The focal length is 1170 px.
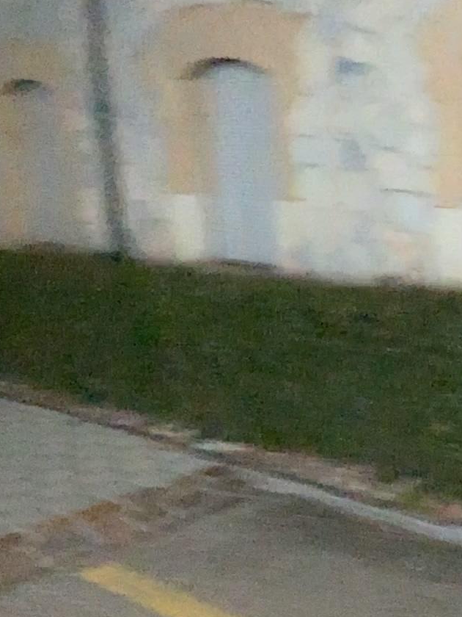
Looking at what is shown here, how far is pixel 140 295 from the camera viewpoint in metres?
5.05

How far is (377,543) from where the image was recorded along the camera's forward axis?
3.99 metres

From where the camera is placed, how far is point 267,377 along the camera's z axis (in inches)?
179

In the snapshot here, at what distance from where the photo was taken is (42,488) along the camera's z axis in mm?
4760

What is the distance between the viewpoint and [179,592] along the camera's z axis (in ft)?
12.4

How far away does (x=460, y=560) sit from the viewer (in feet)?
12.4

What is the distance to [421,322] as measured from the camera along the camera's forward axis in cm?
393

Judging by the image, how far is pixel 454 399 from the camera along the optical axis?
12.9ft
